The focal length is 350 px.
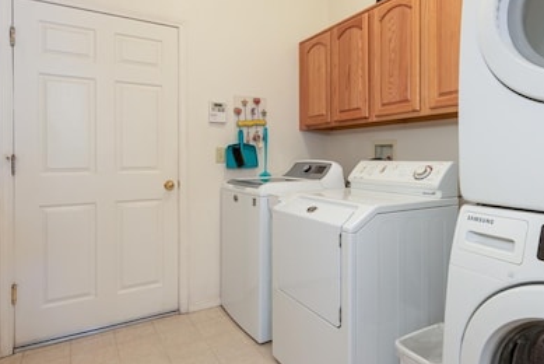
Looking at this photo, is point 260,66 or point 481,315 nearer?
point 481,315

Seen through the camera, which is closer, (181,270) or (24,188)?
(24,188)

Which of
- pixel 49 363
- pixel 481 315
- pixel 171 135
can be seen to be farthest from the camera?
pixel 171 135

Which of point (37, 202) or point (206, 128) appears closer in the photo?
point (37, 202)

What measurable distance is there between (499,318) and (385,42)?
5.35 feet

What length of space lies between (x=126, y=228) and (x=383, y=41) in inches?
77.2

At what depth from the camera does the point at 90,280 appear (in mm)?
2307

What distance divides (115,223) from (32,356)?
0.78 meters

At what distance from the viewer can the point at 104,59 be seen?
2249 millimetres

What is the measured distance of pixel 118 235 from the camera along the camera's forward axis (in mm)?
2361

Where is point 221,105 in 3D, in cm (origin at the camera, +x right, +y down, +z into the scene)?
(-35, -56, 257)

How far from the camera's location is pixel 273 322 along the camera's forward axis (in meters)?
1.90

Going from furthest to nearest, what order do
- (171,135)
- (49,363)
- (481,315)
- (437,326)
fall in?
1. (171,135)
2. (49,363)
3. (437,326)
4. (481,315)

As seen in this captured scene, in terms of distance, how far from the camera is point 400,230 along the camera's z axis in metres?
1.40

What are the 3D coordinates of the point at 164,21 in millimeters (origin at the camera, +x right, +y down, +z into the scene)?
(-699, -1071, 2371)

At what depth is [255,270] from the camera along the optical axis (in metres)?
2.11

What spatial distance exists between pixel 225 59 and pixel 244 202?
42.8 inches

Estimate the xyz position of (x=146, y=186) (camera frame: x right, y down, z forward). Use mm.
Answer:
(-800, 21, 2404)

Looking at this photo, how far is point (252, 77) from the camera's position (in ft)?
8.74

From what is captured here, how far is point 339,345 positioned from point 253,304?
836 mm

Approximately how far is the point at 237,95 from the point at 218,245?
110cm

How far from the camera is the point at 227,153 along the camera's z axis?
258 cm

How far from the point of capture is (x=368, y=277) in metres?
1.33
